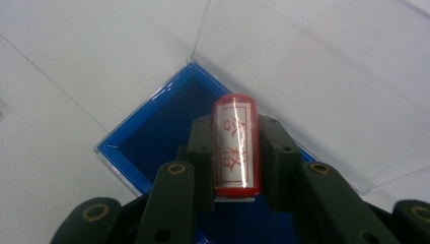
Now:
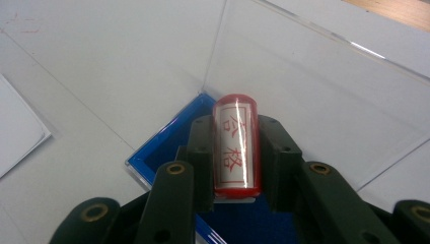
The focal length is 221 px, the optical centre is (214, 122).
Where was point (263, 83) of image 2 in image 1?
[265, 53]
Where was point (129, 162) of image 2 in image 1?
[99, 149]
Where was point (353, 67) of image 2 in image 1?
[370, 38]
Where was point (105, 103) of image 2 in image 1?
[69, 69]
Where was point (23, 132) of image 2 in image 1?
out of view
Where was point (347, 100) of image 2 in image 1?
[360, 77]
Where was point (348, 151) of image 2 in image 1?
[357, 139]
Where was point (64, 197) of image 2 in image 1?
[18, 189]
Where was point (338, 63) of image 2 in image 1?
[353, 32]
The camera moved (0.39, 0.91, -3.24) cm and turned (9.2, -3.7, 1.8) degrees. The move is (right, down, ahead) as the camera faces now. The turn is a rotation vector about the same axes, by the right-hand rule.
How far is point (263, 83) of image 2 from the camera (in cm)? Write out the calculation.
In image 1: (265, 53)
Lens distortion: small
Corrected for the turn = (265, 53) rotated by (-9.2, 3.7, -1.8) degrees = (277, 88)
Parallax in x = 277 - 263 = 14 px
Pixels from centre = 277 - 214 = 63 px
Depth = (focal length * move right - pixels from centre * move ahead) / parallax = (221 * 0.39 - 63 * (-3.24)) / 14 = (86.19 - (-204.12)) / 14 = 290.31 / 14 = 20.7 cm
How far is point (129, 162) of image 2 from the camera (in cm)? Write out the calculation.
In image 1: (99, 149)
Lens distortion: small
Corrected for the turn = (99, 149) rotated by (-9.2, 3.7, -1.8) degrees = (115, 188)
Parallax in y = 188 - 162 = 26 px
Pixels from centre = 188 - 122 = 66 px
Depth = (focal length * move down - pixels from centre * move ahead) / parallax = (221 * 0.91 - 66 * (-3.24)) / 26 = (201.11 - (-213.84)) / 26 = 414.95 / 26 = 16.0 cm
